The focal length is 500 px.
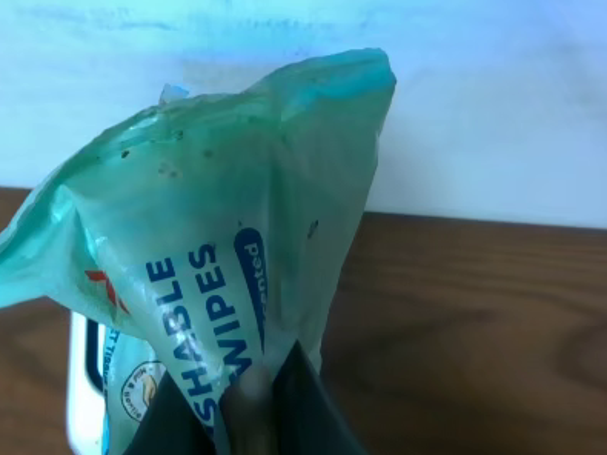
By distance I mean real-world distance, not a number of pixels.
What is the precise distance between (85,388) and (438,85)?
21.0cm

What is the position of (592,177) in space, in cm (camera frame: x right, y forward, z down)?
(16.1, 30.6, -2.9)

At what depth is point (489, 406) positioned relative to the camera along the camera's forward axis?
0.963 ft

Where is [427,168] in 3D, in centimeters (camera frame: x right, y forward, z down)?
(7.0, 30.0, -3.5)

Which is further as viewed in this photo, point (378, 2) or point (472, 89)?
point (472, 89)

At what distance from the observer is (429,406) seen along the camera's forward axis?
0.946 feet

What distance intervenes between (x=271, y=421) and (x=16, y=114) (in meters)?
0.247

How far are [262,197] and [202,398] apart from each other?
0.031m

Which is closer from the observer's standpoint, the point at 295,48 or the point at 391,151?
the point at 295,48

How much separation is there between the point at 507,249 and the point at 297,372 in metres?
0.299

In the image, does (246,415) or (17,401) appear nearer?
(246,415)

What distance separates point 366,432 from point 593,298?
0.170 meters

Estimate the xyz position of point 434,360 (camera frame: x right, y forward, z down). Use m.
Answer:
(0.073, 0.302, 0.076)

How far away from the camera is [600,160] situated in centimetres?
29.2

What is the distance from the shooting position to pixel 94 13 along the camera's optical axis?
0.650 feet

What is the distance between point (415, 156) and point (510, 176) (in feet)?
0.191

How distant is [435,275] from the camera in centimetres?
33.2

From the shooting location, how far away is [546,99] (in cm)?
25.2

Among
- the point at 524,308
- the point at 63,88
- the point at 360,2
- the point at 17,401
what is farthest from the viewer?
the point at 524,308

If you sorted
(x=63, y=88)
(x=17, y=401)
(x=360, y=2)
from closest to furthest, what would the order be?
(x=360, y=2)
(x=63, y=88)
(x=17, y=401)

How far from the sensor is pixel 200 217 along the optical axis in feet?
0.238

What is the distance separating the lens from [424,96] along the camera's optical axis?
24.7 cm

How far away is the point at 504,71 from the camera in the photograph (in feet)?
0.774
